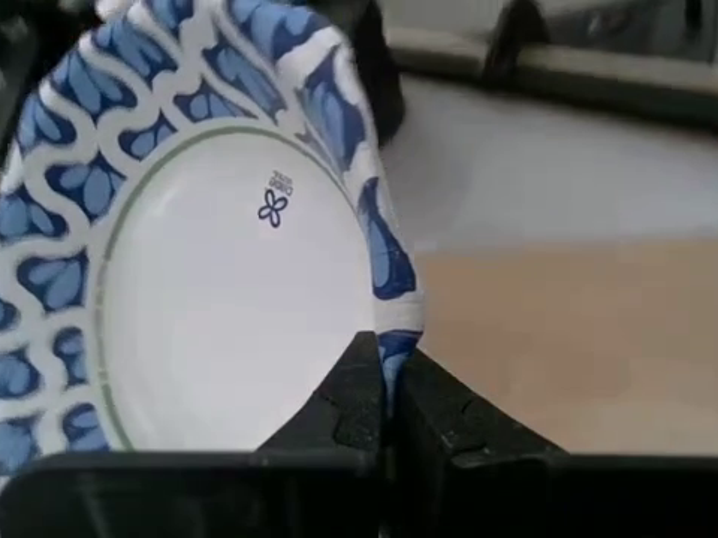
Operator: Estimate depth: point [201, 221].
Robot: 168 mm.
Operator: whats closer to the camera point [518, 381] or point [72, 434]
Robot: Point [72, 434].
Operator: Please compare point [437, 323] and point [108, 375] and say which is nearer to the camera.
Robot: Point [108, 375].
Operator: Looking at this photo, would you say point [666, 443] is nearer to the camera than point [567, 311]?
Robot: Yes.
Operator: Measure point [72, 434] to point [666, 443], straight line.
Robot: 201 mm.
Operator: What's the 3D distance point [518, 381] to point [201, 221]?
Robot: 136 mm.
